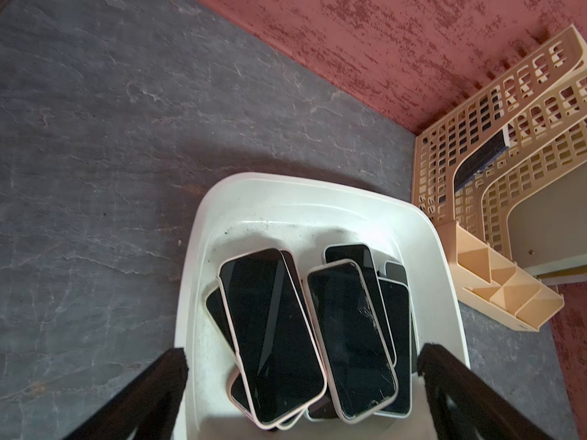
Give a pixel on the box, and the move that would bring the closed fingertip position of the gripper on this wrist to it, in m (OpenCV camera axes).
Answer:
(298, 197), offset (0.002, -0.076, 0.217)

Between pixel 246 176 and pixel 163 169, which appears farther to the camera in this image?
pixel 163 169

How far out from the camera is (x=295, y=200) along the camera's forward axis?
1.040 feet

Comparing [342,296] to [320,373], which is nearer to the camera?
[320,373]

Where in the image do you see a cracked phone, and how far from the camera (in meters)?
[352, 338], 0.280 meters

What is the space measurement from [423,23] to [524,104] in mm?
202

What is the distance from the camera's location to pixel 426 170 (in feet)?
1.601

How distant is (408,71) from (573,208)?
1.178ft

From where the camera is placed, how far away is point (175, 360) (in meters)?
0.091

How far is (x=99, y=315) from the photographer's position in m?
0.238

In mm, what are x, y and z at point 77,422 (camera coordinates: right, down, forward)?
(-177, 156, 213)

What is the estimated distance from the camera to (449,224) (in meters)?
0.389

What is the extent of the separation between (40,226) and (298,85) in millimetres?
395

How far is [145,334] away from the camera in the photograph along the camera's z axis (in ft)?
0.813

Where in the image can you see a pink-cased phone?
(271, 335)

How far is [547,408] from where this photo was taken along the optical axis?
488 millimetres

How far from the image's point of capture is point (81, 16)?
313 mm

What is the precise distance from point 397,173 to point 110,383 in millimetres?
516

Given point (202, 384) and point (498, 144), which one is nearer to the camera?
point (202, 384)

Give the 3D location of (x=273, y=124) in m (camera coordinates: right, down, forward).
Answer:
(-0.030, -0.144, 0.395)
